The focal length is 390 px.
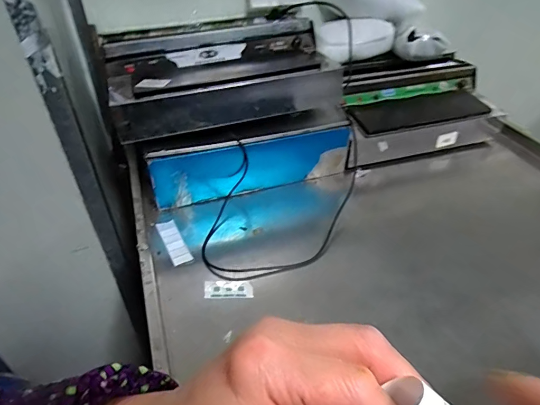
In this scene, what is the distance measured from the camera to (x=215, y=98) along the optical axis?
2.563ft

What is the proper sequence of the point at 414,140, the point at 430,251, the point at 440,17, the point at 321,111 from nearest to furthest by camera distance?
the point at 430,251
the point at 321,111
the point at 414,140
the point at 440,17

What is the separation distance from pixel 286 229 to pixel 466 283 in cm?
39.5

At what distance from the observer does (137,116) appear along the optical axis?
2.467 ft

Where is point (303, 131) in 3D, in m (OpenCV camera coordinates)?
(0.080, -0.169, 0.922)

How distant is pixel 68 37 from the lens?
1.050 m

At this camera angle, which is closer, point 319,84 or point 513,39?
point 319,84

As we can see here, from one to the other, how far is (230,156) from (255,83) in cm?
17.3

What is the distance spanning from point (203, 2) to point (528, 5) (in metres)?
1.231

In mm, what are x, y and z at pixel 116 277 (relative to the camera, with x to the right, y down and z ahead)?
(-418, 204, 1057)

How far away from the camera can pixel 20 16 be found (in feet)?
2.224

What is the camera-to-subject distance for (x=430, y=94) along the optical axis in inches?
45.59

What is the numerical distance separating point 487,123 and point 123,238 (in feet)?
3.427

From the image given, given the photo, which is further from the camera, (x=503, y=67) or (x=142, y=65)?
(x=503, y=67)

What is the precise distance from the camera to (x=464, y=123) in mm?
1077

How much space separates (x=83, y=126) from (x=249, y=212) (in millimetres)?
403

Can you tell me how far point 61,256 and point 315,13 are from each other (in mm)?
943

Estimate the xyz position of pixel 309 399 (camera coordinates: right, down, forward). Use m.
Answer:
(0.015, 0.076, 0.150)

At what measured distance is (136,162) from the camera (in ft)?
3.080

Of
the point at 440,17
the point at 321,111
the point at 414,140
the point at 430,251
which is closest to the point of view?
the point at 430,251

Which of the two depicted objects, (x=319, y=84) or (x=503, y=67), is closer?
(x=319, y=84)

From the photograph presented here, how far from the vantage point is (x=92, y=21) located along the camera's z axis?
102.2 cm

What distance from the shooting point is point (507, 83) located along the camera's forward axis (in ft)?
5.515
